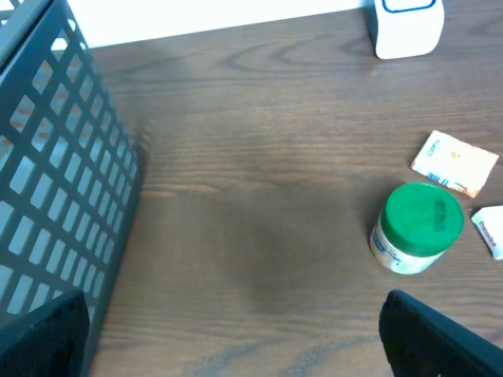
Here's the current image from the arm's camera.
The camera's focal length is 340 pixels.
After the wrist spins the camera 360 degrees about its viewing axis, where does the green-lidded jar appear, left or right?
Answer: right
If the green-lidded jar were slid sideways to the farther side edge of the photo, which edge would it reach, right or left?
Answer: left
